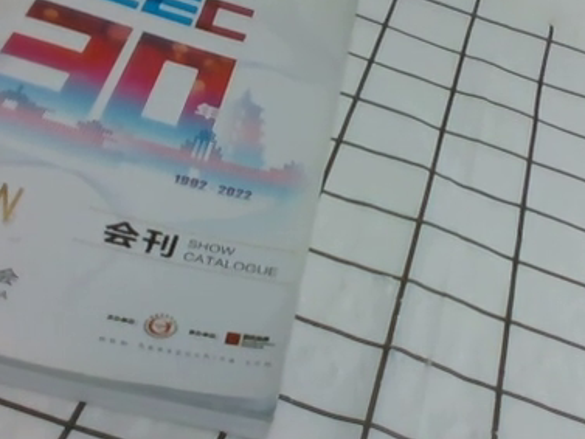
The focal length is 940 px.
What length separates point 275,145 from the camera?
1.406 feet

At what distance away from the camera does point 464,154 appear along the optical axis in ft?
1.55

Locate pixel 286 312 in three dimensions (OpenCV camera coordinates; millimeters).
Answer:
(-2, 35, 353)

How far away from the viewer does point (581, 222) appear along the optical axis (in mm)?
456

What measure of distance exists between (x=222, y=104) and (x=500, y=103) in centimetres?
16.3

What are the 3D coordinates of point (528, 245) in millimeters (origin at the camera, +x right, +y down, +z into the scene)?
(110, 12, 435)

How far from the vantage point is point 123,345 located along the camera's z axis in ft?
1.08

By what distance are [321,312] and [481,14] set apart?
0.899ft

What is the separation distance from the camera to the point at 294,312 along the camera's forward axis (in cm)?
35.4

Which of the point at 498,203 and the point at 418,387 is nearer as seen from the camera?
the point at 418,387

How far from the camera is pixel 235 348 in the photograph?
1.105 feet

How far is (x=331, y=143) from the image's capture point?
1.488 ft

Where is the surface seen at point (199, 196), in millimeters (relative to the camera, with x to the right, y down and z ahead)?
(-38, -10, 392)

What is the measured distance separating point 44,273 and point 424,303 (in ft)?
0.50

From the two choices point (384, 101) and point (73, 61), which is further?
point (384, 101)

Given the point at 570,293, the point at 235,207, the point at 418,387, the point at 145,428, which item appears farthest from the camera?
the point at 570,293

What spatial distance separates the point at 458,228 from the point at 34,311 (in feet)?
0.64

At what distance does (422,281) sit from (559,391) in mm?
73

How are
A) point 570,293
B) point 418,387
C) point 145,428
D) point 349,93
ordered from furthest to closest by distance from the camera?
point 349,93 → point 570,293 → point 418,387 → point 145,428

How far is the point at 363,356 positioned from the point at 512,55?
258mm

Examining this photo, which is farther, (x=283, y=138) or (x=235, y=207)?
(x=283, y=138)

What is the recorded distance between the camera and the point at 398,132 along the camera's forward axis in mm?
472

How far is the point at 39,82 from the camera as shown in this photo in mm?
419
